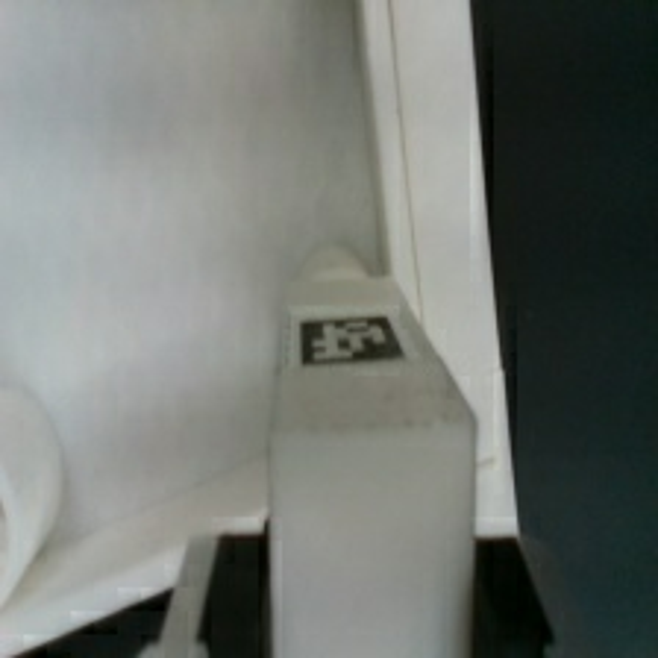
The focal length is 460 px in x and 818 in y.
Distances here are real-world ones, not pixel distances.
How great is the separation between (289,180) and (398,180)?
0.04 m

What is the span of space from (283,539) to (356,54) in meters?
0.11

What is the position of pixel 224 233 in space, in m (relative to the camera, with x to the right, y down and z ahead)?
(-0.036, -0.017, 0.154)

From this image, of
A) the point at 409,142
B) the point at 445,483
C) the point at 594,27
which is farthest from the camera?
the point at 594,27

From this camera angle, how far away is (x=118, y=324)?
157 millimetres

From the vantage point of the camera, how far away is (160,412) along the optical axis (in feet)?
0.53

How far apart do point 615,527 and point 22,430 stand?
20.8 centimetres

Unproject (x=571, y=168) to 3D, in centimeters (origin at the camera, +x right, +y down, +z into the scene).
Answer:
(8.0, -2.9, 15.7)

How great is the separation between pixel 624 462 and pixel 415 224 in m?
0.10

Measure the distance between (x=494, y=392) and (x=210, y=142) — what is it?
0.325 feet

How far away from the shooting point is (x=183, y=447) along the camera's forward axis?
0.16 m

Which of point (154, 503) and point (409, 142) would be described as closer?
point (409, 142)

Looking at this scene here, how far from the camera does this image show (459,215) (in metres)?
0.13

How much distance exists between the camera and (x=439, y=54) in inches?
4.89

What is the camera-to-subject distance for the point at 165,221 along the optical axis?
15.3 centimetres

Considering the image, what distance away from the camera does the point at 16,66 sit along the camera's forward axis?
0.15m

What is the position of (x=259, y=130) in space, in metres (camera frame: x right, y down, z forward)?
(-0.024, -0.035, 0.151)

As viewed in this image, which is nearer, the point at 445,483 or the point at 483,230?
the point at 445,483

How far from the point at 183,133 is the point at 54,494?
8.1cm

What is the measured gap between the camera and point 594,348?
0.17 m

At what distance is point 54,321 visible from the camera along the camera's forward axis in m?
0.16

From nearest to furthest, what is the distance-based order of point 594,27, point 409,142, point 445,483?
point 445,483 < point 409,142 < point 594,27
